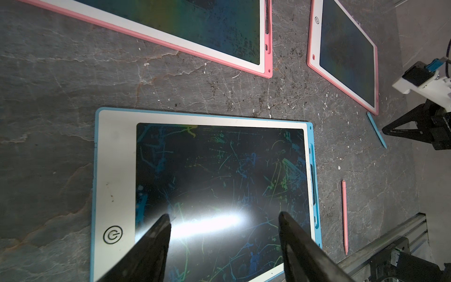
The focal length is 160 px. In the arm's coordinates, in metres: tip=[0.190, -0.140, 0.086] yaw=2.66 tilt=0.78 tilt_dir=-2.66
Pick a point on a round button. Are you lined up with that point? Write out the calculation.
Round button: pixel (113, 233)
Going straight down, the gripper lands at: (189, 200)
Gap right in the picture: about -0.062 m
Gap up in the picture: about -0.018 m
Picture right, in the arm's axes = (cos(yaw), sin(yaw)) = (cos(2.66), sin(2.66)) = (-0.886, 0.463)
Picture up, in the arm's axes = (-sin(yaw), cos(yaw)) = (-0.463, -0.886)
Move = gap right * picture right + gap up * picture up = -0.062 * (-0.886, 0.463) + (-0.018) * (-0.463, -0.886) = (0.063, -0.013) m
New position = tip + move = (0.190, -0.140) + (0.063, -0.013) = (0.253, -0.153) m
Length of the move = sqrt(0.063^2 + (-0.013)^2) = 0.064 m
Lined up (within 0.02 m)? 0.064 >= 0.02, so no
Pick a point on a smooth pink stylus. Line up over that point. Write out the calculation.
Smooth pink stylus: pixel (343, 182)
Going straight down, the gripper lands at: (189, 200)
Gap right in the picture: about 0.291 m
Gap up in the picture: about -0.001 m
Picture right, in the arm's axes = (cos(yaw), sin(yaw)) = (cos(2.66), sin(2.66)) = (-0.886, 0.463)
Picture up, in the arm's axes = (-sin(yaw), cos(yaw)) = (-0.463, -0.886)
Move = gap right * picture right + gap up * picture up = 0.291 * (-0.886, 0.463) + (-0.001) * (-0.463, -0.886) = (-0.257, 0.136) m
New position = tip + move = (0.190, -0.140) + (-0.257, 0.136) = (-0.067, -0.004) m
Length of the move = sqrt((-0.257)^2 + 0.136^2) = 0.291 m
Lined up to begin with (within 0.02 m)? 0.291 >= 0.02, so no
